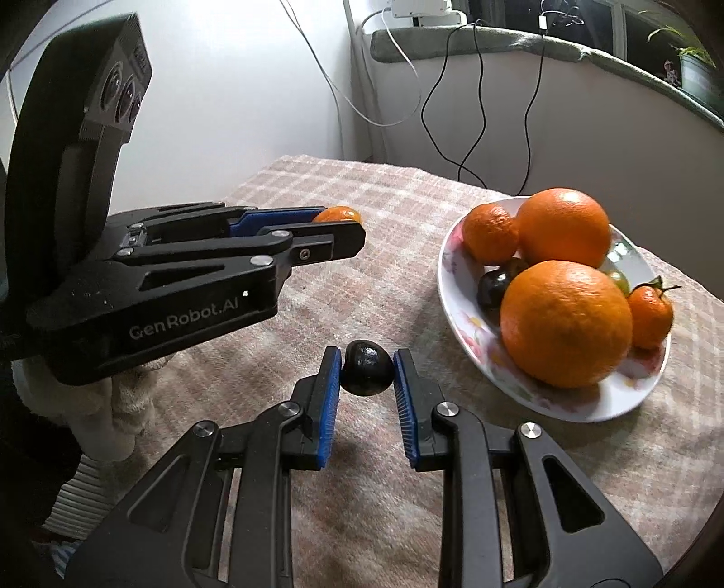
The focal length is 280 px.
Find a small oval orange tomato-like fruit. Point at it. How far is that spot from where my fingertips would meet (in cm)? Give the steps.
Where the fingertips would meet: pixel (365, 362), depth ~ 12.9 cm
Small oval orange tomato-like fruit: pixel (335, 213), depth ~ 14.1 cm
Ahead = object depth - fingertip depth = 14.1 - 12.9 = 1.2 cm
Right of the fingertips ~ -1.6 cm
Down from the fingertips ~ -7.4 cm
Total distance = sqrt(ahead**2 + right**2 + down**2) = sqrt(1.2**2 + (-1.6)**2 + (-7.4)**2) = 7.7 cm
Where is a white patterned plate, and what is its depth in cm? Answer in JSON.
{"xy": [453, 282], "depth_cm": 15.7}
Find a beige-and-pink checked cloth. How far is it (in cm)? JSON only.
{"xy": [365, 517], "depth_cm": 10.2}
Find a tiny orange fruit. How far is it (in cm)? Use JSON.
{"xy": [488, 227], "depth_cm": 14.7}
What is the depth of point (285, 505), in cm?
4.6
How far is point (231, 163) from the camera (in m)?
0.38
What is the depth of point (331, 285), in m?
0.21
